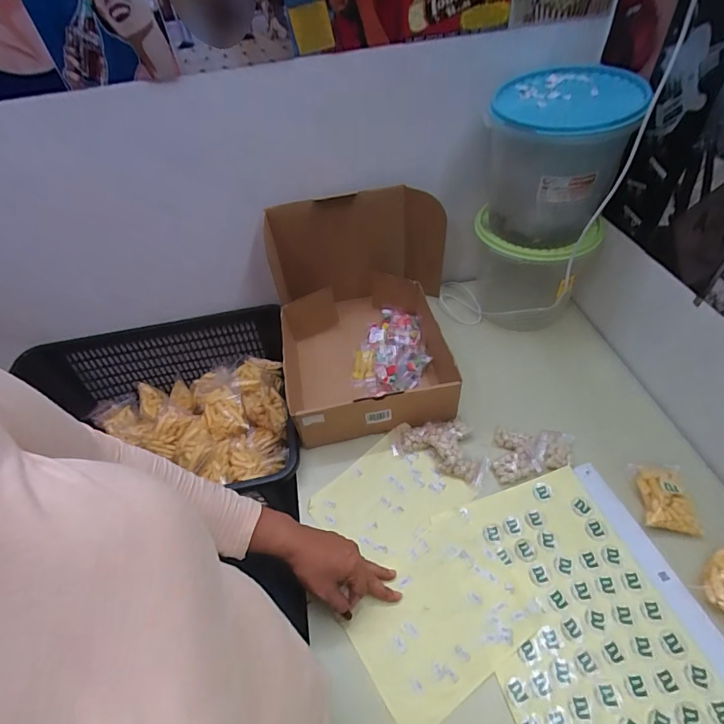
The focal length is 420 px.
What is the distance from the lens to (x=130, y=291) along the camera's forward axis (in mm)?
829

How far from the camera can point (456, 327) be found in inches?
34.37

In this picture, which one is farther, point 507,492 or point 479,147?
point 479,147

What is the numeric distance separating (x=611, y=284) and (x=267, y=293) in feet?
2.229

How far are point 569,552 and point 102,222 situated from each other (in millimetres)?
898

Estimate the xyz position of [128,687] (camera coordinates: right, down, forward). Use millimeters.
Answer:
(-92, 128, 164)

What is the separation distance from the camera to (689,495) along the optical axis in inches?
21.99

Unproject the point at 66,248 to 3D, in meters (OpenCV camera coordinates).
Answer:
(-0.532, -0.204, 0.749)

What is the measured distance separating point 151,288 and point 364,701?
2.525 feet

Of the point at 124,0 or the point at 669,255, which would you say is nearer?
the point at 124,0

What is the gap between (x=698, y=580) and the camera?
51.0cm

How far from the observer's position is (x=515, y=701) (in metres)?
0.455

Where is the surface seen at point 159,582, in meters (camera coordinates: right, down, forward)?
(-0.094, 0.102, 0.193)

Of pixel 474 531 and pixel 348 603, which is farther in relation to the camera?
pixel 474 531

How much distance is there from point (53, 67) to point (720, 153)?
845 millimetres

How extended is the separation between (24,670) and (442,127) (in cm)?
109.8

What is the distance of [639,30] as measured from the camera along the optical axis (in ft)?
2.014

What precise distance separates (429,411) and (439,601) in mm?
261

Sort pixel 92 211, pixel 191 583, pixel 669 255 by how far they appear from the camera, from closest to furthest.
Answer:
pixel 191 583, pixel 669 255, pixel 92 211

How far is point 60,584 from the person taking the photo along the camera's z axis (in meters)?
0.165

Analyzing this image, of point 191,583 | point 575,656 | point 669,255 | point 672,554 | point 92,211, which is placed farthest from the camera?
point 92,211

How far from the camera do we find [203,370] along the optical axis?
96.8cm

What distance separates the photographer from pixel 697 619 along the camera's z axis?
1.610 ft
